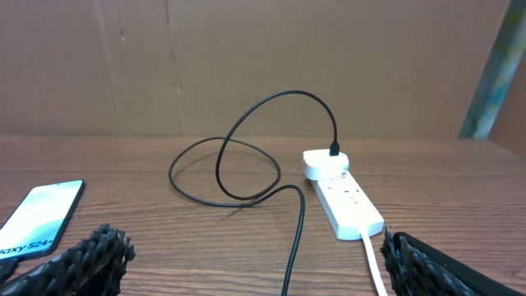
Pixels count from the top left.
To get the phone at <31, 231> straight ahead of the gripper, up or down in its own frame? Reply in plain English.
The gripper should go down.
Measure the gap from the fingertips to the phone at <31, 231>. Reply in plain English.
About 38.6 centimeters straight-line.
